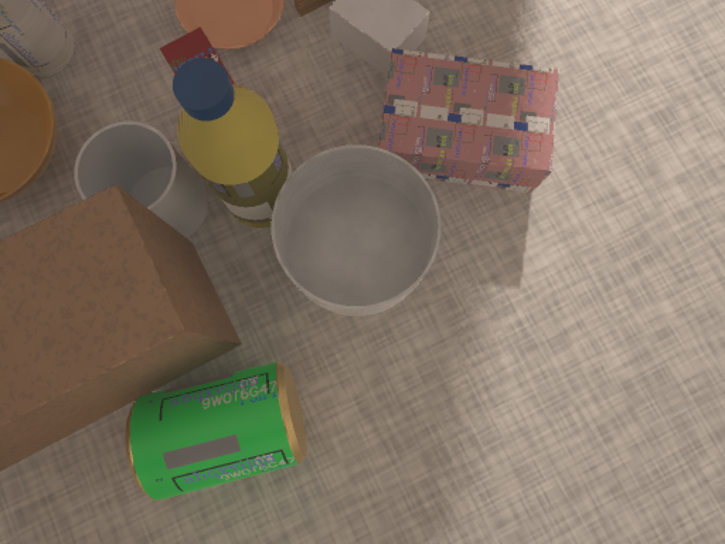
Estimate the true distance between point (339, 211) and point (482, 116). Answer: 5.4 inches
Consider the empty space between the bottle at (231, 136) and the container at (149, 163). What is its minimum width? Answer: 0.6 inches
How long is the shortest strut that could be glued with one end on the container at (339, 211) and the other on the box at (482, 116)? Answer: 0.2 inches
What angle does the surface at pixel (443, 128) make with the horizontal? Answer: 0°
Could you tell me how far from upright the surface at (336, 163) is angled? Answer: 1°
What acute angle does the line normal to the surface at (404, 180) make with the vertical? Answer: 88°
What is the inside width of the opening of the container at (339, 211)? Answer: 4.7 inches
